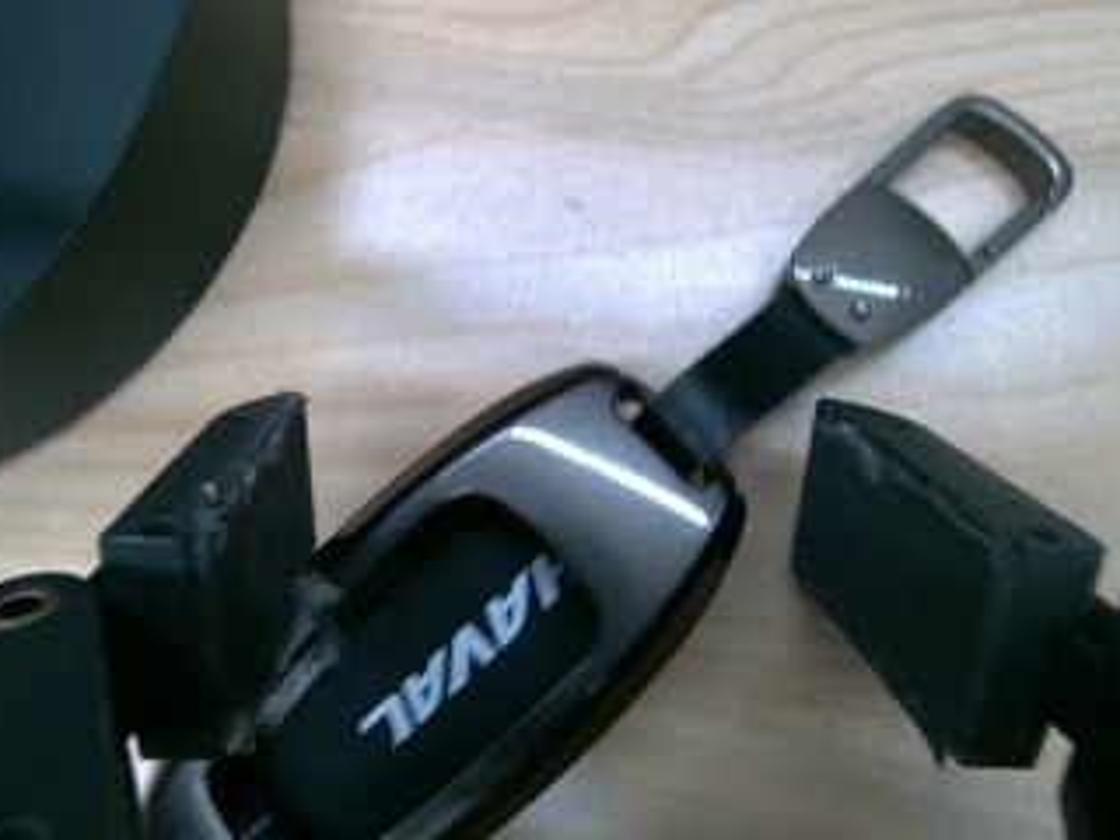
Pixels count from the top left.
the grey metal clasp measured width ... 21 mm
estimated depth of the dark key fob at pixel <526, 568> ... 92 mm
